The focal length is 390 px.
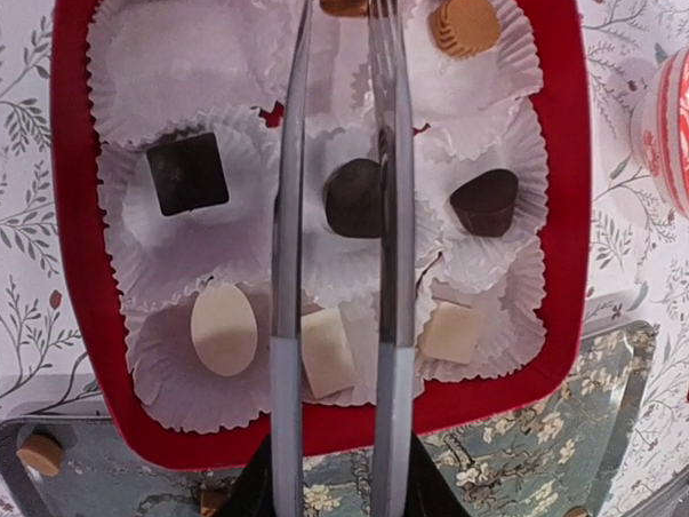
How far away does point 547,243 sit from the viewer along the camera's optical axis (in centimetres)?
15.8

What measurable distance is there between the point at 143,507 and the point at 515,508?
0.869 feet

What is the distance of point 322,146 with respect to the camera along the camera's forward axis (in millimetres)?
145

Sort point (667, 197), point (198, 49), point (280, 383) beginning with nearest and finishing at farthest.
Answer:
point (280, 383), point (198, 49), point (667, 197)

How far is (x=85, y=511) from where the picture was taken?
0.17m

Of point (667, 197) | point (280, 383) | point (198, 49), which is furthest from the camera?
point (667, 197)

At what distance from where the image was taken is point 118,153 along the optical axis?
124mm

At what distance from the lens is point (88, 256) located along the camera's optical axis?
11.2cm

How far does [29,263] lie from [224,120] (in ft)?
0.39

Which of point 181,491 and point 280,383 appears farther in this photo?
point 181,491

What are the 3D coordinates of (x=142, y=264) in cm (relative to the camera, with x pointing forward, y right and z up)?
(13.5, -7.7, -0.3)

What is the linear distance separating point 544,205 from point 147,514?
272 millimetres

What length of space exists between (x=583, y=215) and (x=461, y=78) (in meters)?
0.08

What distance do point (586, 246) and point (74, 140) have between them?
189mm

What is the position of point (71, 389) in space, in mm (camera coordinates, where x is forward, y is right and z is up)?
(160, -141, -69)

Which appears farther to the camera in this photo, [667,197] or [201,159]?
[667,197]

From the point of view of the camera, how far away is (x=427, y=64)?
159mm

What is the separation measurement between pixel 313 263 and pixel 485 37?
0.403ft

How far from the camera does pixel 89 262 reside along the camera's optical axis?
0.369 ft

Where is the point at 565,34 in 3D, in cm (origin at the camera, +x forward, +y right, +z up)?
(12.1, 8.9, 8.8)

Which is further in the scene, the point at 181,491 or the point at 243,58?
the point at 181,491

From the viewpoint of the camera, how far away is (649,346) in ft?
0.73

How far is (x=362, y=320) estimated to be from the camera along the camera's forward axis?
0.534 feet
